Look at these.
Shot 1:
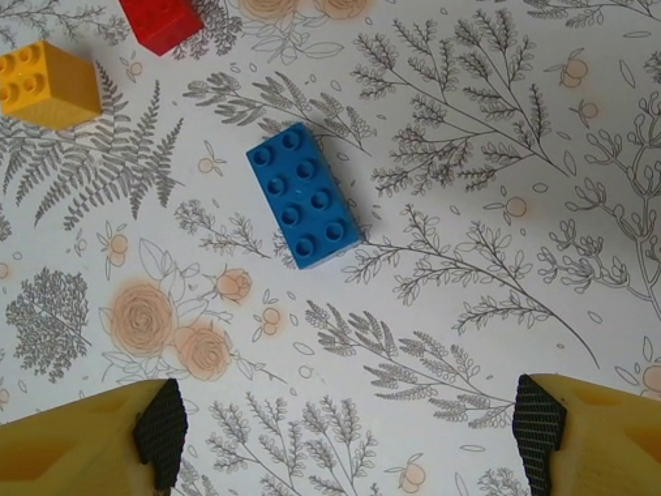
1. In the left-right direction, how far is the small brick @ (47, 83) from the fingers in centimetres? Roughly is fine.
Left 15 centimetres.
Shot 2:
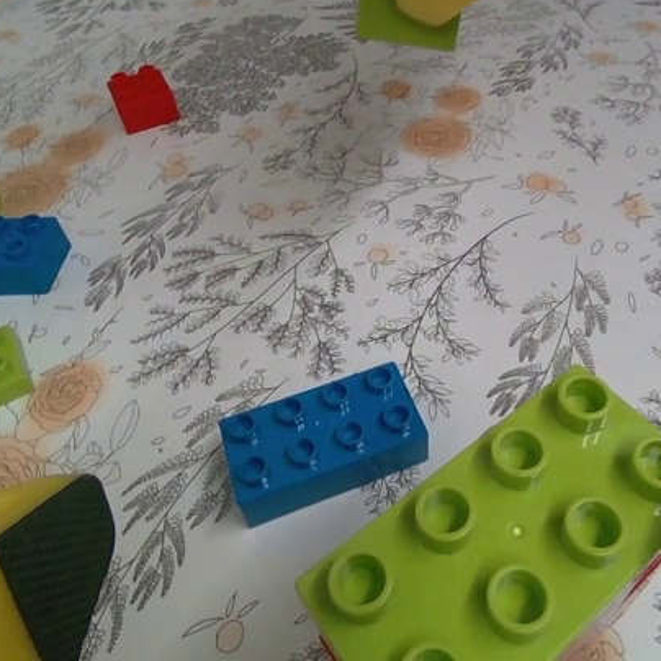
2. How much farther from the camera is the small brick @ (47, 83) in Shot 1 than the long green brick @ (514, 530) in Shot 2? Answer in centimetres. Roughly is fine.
16 centimetres.
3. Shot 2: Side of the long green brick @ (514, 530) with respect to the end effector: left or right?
Right.
